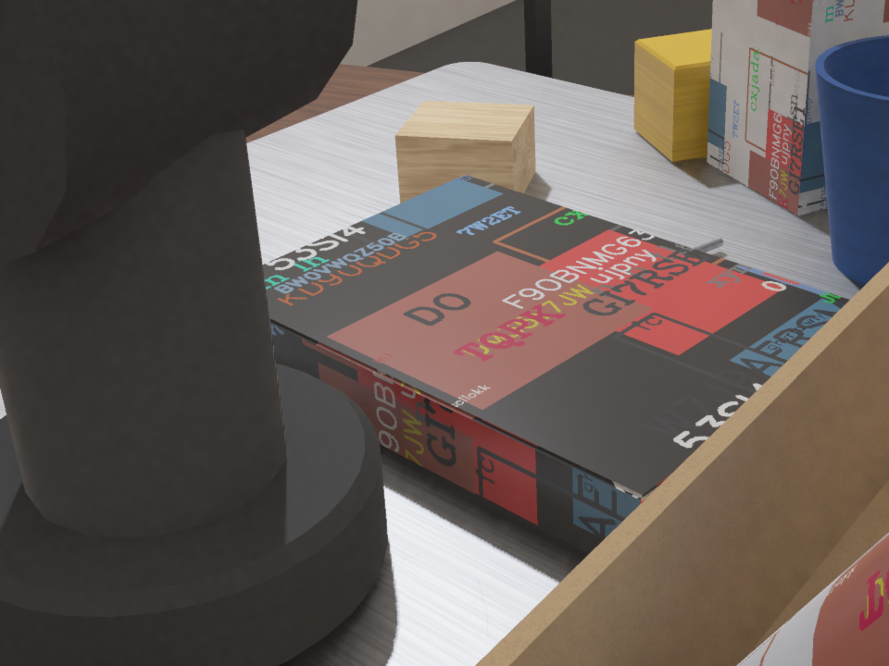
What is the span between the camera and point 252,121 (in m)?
0.337

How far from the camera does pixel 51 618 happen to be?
0.338 m

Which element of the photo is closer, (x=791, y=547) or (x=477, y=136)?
(x=791, y=547)

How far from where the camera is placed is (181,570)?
1.122 ft

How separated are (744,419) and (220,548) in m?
0.132

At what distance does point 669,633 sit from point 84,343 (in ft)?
0.488

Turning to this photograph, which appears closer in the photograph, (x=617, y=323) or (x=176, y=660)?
(x=176, y=660)

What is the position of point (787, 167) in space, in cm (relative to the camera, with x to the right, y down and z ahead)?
(14.2, -6.8, 58.1)

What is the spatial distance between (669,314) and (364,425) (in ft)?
0.387

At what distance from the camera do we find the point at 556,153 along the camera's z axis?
660 mm

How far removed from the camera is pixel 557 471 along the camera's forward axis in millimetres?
391

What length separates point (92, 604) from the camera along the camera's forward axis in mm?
336

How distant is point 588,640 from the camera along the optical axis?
0.273 m

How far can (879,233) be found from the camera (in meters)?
0.510

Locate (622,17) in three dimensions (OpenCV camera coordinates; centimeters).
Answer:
(50.9, -90.2, 401.1)

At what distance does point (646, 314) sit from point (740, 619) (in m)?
0.141

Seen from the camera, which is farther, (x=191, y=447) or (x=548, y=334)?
(x=548, y=334)
